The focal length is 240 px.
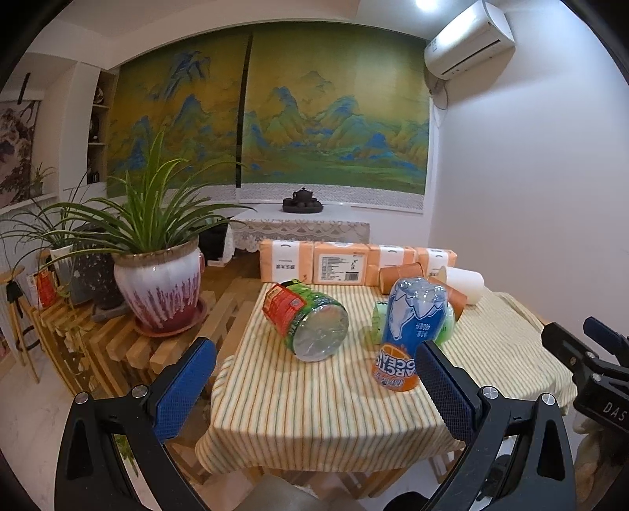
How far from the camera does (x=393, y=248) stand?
1.646 feet

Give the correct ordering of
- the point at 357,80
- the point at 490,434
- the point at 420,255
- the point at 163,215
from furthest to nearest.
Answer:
the point at 357,80
the point at 420,255
the point at 163,215
the point at 490,434

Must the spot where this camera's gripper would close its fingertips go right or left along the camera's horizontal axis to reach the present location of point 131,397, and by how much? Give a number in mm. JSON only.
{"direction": "left", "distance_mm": 63}

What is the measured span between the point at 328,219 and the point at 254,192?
0.84 meters

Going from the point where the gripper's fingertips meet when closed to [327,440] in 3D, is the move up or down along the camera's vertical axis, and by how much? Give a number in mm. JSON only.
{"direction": "down", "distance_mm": 133}

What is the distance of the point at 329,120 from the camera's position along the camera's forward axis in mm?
1550

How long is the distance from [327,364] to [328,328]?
51 millimetres

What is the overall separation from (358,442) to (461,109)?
6.213ft

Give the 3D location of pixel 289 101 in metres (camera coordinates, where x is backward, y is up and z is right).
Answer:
(-1.484, 1.242, -0.198)

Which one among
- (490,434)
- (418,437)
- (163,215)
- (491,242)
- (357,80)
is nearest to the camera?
(490,434)

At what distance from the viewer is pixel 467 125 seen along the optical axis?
45.84 inches

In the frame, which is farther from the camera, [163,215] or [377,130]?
[377,130]

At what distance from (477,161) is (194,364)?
1.65 metres

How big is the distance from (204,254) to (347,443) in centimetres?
138.4

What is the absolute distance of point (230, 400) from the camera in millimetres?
223

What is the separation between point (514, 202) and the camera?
87.6cm

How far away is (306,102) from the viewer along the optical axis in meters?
1.49

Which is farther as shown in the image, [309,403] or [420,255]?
[420,255]

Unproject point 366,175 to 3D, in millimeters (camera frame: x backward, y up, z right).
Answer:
(-1709, 698, 381)

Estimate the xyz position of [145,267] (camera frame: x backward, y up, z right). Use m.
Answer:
(-0.270, 0.000, -0.232)

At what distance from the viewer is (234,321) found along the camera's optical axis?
40.6cm

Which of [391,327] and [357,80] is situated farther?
[357,80]

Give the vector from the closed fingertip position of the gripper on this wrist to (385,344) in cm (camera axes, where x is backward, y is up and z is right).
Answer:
(-11.8, -5.0, 7.7)

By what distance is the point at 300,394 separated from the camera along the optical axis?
24.2cm

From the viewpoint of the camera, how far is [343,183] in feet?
5.68

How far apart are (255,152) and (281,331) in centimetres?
169.7

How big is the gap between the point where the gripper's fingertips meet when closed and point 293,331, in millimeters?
137
